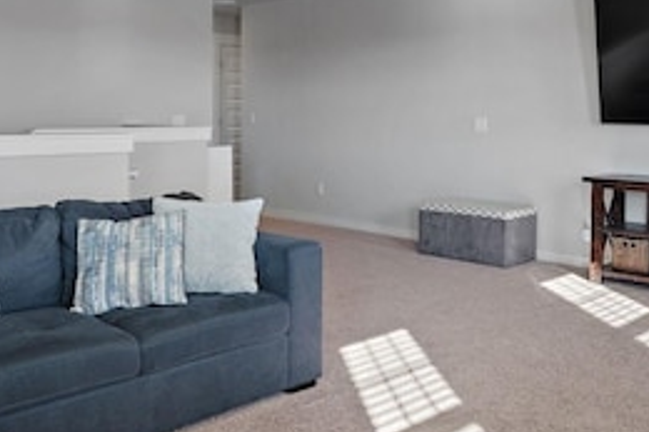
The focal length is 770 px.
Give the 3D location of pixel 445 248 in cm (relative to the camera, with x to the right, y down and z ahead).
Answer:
(97, 25, 601)

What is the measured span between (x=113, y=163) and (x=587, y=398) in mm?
2665

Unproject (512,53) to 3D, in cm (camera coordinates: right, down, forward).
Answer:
(151, -129, 590)

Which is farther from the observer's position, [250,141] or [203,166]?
[250,141]

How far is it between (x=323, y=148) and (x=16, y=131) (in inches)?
110

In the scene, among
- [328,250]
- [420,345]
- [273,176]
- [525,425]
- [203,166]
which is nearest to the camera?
[525,425]

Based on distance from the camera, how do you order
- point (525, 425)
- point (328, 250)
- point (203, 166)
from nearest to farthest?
1. point (525, 425)
2. point (203, 166)
3. point (328, 250)

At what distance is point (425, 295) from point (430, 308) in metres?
0.29

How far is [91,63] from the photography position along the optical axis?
21.1 feet

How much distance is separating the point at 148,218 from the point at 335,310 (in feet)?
5.28

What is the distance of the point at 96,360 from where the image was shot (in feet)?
9.05

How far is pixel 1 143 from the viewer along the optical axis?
3.88 m

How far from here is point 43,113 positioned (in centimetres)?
626

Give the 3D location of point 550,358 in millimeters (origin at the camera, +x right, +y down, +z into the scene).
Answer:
(1095, 680, 3648)

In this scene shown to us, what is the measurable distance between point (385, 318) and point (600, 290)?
1526mm

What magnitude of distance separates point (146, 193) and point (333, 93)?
9.02ft

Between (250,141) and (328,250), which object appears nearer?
(328,250)

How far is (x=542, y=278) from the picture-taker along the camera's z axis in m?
5.27

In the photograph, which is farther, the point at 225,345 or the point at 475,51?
the point at 475,51

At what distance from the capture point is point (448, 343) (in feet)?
12.9

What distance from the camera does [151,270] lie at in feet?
10.6

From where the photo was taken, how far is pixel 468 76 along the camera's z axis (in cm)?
627

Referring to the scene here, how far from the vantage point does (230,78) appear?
8807 mm
